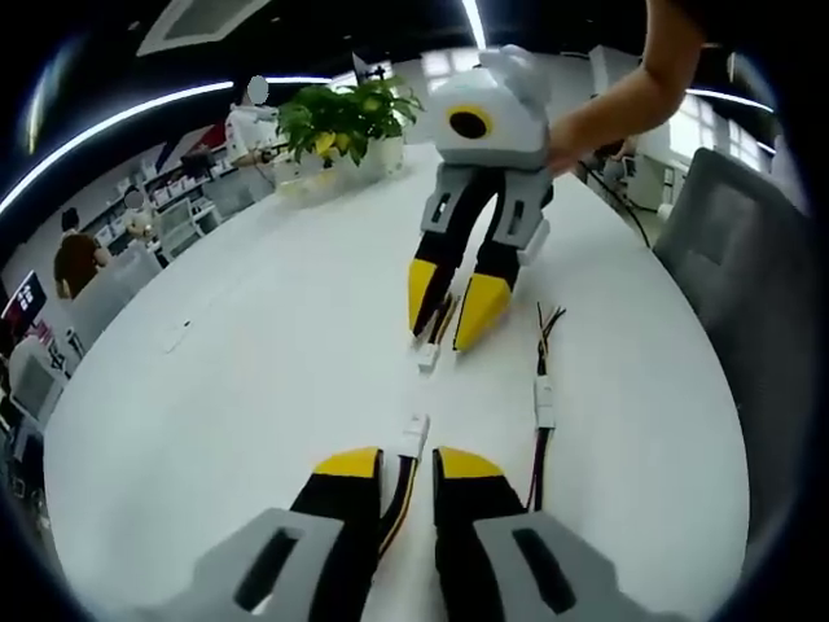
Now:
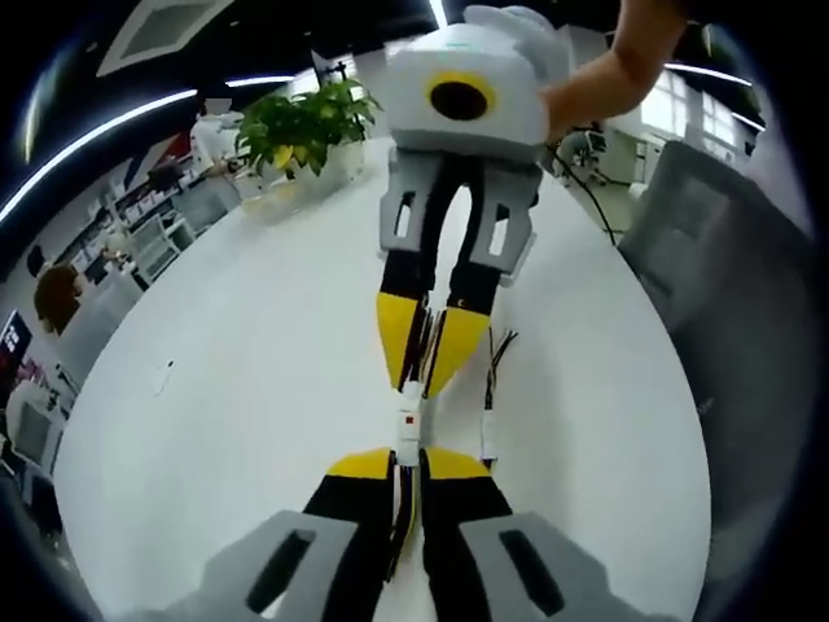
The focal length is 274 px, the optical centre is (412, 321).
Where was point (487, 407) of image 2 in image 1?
[541, 374]
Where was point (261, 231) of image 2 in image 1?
[295, 214]
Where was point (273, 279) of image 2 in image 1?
[308, 252]
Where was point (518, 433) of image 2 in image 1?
[573, 402]
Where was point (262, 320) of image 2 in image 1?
[294, 287]
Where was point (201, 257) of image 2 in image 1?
[230, 235]
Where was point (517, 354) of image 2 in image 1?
[563, 329]
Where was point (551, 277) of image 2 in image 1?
[592, 266]
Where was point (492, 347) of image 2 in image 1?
[542, 321]
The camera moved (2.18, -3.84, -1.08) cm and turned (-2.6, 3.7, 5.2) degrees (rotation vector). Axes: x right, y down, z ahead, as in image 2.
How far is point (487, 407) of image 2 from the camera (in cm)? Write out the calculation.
Match in image 1: (541, 374)
Lens distortion: too large to triangulate
Depth by eye ≈ 17.0 cm
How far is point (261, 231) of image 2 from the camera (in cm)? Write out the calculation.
Match in image 1: (295, 214)
Lens distortion: too large to triangulate
Depth by eye ≈ 55.9 cm
